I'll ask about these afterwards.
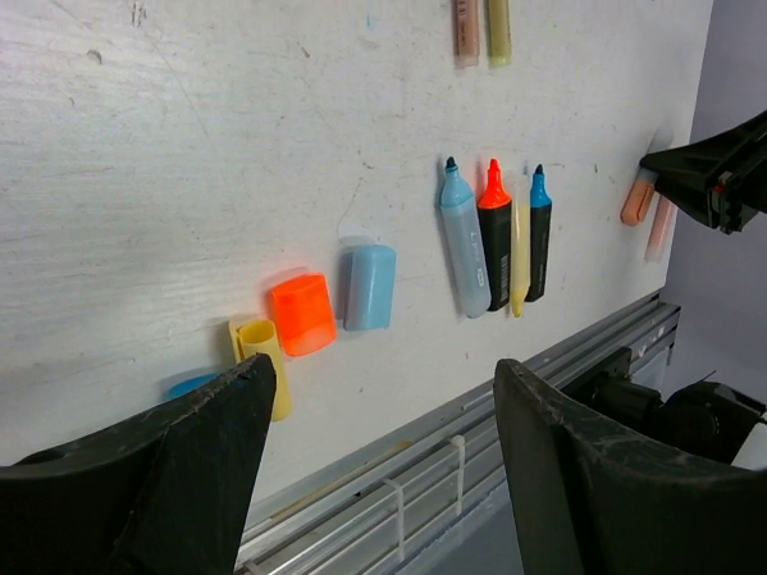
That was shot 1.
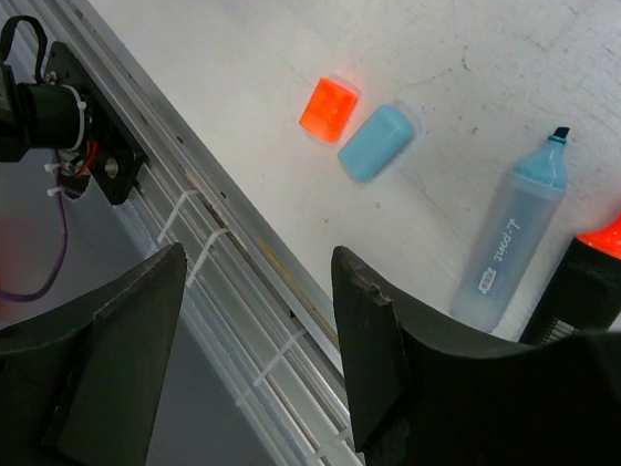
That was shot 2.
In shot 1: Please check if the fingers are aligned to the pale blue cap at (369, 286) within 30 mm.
no
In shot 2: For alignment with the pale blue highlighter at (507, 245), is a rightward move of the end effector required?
yes
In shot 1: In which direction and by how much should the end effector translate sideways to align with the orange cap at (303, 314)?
I need to move sideways to line up with the orange cap at (303, 314), and the move is 37 mm to the left.
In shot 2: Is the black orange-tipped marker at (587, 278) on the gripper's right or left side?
To center on the black orange-tipped marker at (587, 278), the arm must translate right.
